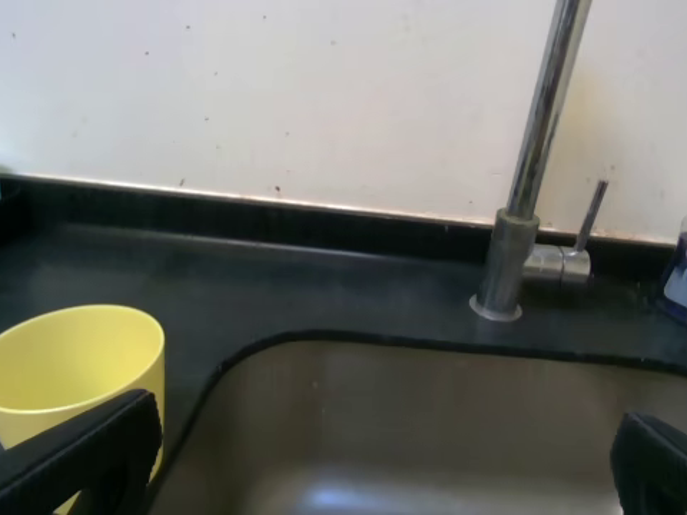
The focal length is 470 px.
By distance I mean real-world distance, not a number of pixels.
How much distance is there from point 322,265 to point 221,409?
195 millimetres

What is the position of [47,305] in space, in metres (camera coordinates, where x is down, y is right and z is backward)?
(0.039, -0.238, -0.400)

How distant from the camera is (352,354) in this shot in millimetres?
380

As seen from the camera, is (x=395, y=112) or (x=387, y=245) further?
(x=387, y=245)

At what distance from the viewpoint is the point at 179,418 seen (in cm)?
29.0

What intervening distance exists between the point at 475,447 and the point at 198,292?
278 mm

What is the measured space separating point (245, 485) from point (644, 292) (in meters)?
0.438

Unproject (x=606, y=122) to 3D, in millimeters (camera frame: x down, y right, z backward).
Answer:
(-138, 267, -454)

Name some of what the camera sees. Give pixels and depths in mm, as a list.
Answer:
- faucet [538,158]: 367 mm
- yellow cup [66,368]: 261 mm

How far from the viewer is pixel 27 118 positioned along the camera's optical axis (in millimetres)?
489

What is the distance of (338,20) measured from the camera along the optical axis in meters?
0.429

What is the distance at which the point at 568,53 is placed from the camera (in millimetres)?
336

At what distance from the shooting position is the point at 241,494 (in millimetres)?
343

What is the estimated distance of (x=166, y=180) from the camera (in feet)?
1.662

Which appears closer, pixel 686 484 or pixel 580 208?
pixel 686 484

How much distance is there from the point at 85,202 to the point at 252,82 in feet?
0.710

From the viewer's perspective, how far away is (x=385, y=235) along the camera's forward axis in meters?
0.497
